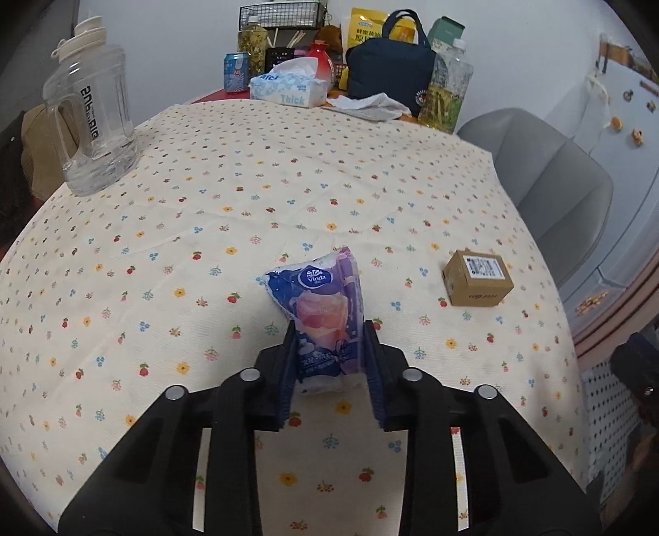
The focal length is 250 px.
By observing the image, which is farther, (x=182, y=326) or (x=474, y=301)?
(x=474, y=301)

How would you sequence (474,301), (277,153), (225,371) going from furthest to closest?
(277,153) > (474,301) > (225,371)

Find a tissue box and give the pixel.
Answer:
[288, 88]

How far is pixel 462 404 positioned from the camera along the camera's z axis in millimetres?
66

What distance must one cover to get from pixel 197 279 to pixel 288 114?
0.358 m

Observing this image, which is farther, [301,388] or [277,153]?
[277,153]

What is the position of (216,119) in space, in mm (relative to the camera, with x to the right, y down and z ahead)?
(-191, -245, 350)

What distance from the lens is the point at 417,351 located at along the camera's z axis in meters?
0.141

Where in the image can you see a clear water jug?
(92, 119)

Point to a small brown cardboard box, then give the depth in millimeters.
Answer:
(477, 280), 150 millimeters

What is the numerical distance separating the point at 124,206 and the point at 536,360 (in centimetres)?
39.7

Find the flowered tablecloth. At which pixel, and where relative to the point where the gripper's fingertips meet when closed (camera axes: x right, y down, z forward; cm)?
(247,198), offset (-7.3, -9.4, 8.3)

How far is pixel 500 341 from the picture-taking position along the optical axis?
150 mm

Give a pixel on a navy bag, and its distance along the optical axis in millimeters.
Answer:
(387, 70), 444 millimeters

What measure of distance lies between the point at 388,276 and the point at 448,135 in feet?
1.400

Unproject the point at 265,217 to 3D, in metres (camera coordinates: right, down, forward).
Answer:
(-0.052, -0.038, 0.199)

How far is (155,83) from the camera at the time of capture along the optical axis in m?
0.709

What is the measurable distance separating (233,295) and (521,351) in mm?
213

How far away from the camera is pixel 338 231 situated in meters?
0.199

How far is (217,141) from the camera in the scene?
289 millimetres

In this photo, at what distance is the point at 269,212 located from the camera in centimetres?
20.4

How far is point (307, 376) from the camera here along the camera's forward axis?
0.353 feet
